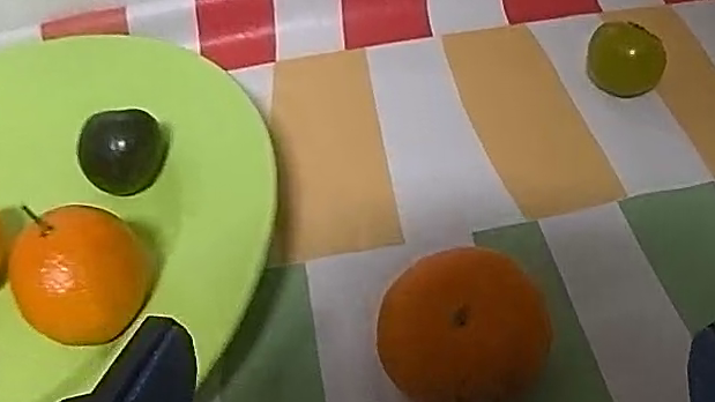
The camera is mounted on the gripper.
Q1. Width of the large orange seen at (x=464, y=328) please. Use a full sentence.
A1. The large orange seen at (x=464, y=328) is roughly 3.9 cm across.

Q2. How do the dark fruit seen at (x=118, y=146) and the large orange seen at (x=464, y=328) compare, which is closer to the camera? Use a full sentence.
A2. Out of the dark fruit seen at (x=118, y=146) and the large orange seen at (x=464, y=328), closest to the camera is the large orange.

